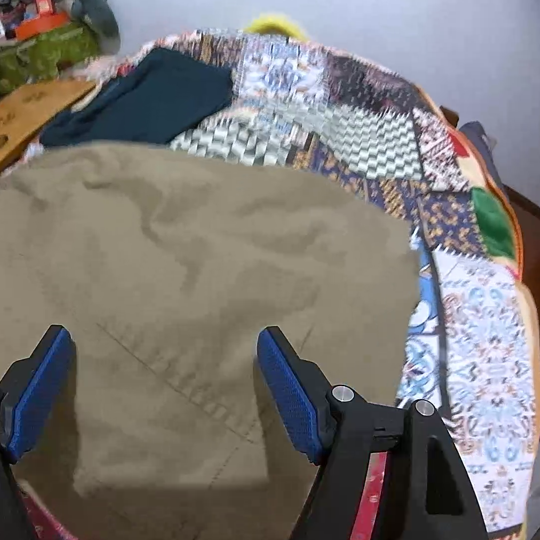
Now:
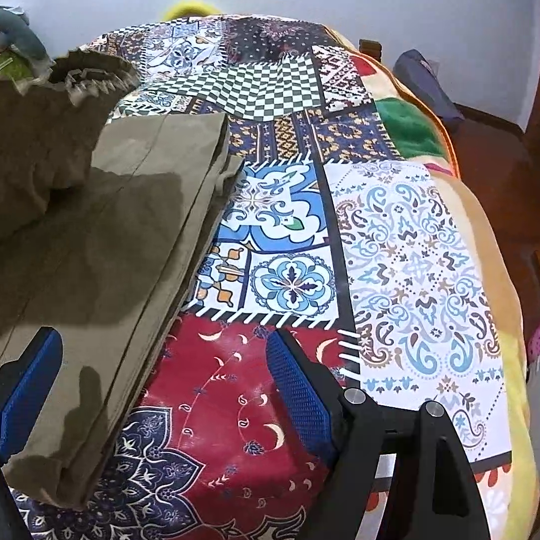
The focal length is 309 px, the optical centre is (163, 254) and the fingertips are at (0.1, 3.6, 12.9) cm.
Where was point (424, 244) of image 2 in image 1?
[504, 350]
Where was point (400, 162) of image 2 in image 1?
[491, 264]
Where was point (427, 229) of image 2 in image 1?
[507, 337]
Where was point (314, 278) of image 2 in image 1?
[422, 364]
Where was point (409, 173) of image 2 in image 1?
[500, 279]
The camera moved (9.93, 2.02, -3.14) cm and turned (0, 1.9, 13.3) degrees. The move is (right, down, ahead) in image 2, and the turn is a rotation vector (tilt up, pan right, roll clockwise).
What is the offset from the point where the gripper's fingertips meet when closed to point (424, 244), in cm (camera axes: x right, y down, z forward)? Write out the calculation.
Same point in image 1: (504, 350)
Lens distortion: too large to triangulate
Depth ≈ 15.9 cm
Right of the camera ≈ 18.3 cm
Down from the camera ≈ -0.7 cm
From the fingertips = (right, down, depth) - fingertips = (18.3, -0.7, 15.9) - (0.1, 3.6, 12.9) = (18.2, -4.3, 3.0) cm
Is that point where the fingertips would close? no
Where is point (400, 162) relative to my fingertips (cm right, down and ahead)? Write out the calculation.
Same point in image 1: (491, 264)
Lens distortion: too large to triangulate
Depth ≈ 21.3 cm
Right of the camera ≈ 21.9 cm
Down from the camera ≈ -8.4 cm
From the fingertips = (right, down, depth) - fingertips = (21.9, -8.4, 21.3) - (0.1, 3.6, 12.9) = (21.8, -12.0, 8.4) cm
Is that point where the fingertips would close? no
